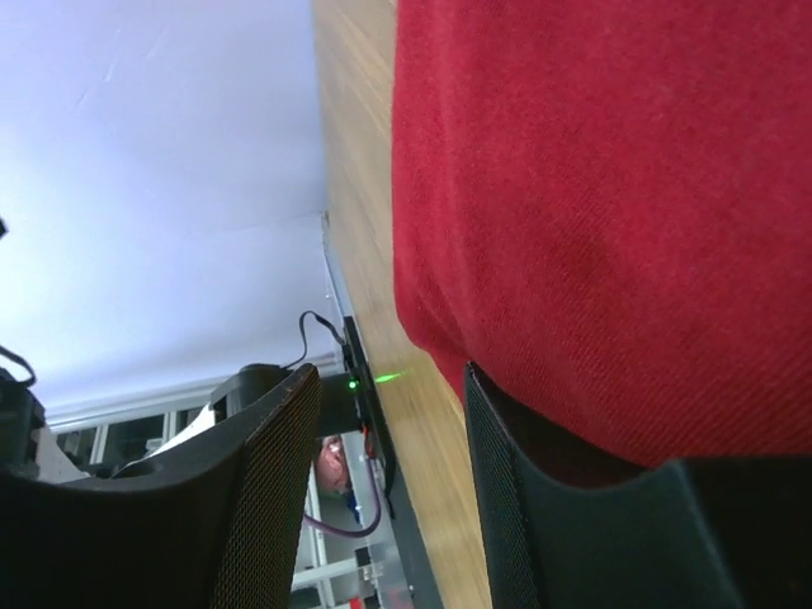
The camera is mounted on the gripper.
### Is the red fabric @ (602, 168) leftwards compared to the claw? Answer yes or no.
no

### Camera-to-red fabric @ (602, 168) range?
Somewhere near 9 centimetres.

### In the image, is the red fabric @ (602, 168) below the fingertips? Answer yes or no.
No.

